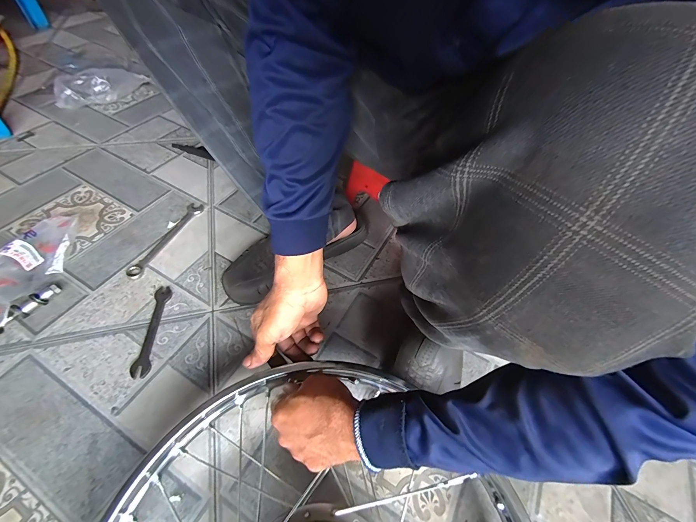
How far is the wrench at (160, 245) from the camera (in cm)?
57.7
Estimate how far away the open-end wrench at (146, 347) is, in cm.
47.4
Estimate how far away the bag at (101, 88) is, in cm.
81.7
